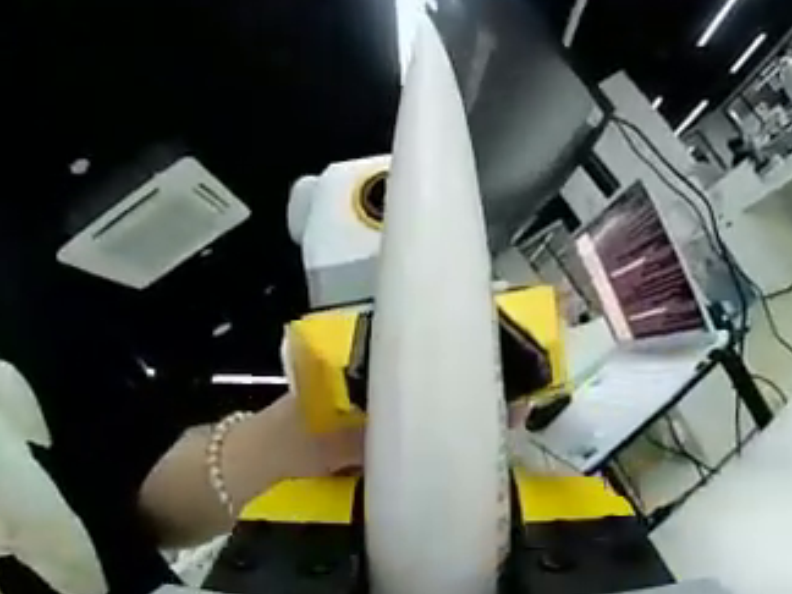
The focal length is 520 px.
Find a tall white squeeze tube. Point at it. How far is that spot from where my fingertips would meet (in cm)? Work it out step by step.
Where the fingertips would meet: at (483, 455), depth ≈ 12.8 cm
Tall white squeeze tube: at (416, 529), depth ≈ 7.3 cm
Ahead = object depth - fingertip depth = 7.3 - 12.8 = -5.5 cm
Right of the fingertips ≈ -1.5 cm
Down from the fingertips ≈ -1.0 cm
Distance = sqrt(ahead^2 + right^2 + down^2) = sqrt((-5.5)^2 + (-1.5)^2 + (-1.0)^2) = 5.8 cm
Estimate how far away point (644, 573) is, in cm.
6.3
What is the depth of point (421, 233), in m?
0.099
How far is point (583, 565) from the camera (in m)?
0.067
